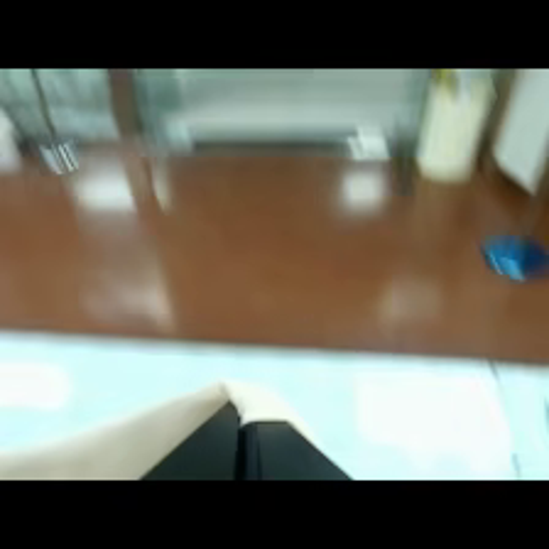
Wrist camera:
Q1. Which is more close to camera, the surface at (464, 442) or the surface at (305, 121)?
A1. The surface at (464, 442)

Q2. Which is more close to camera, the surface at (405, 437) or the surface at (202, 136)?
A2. The surface at (405, 437)

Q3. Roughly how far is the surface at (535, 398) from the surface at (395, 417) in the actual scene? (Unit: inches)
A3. Approx. 8.4 inches

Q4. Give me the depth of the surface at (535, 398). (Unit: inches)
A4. Approx. 32.8 inches

